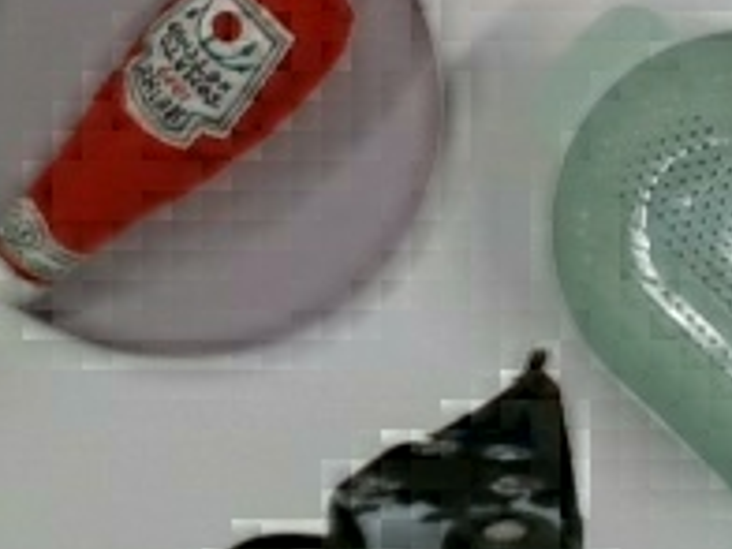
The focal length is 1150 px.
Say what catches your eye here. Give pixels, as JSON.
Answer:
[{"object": "grey plate", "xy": [311, 278]}]

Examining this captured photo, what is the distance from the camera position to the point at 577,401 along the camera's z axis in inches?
21.86

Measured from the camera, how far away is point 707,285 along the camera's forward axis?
51.1 centimetres

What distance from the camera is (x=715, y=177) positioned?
1.656 ft

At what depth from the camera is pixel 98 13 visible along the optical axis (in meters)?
0.535

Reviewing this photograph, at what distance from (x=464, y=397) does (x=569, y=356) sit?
0.177 ft

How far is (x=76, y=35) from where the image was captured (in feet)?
1.760

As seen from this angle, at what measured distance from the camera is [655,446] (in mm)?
556

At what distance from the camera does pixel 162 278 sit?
547 millimetres

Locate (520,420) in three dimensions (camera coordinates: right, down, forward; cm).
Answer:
(1.9, 1.8, 14.0)

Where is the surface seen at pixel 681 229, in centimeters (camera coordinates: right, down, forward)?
(14.2, -2.0, 51.0)

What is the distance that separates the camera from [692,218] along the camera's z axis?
0.509 metres
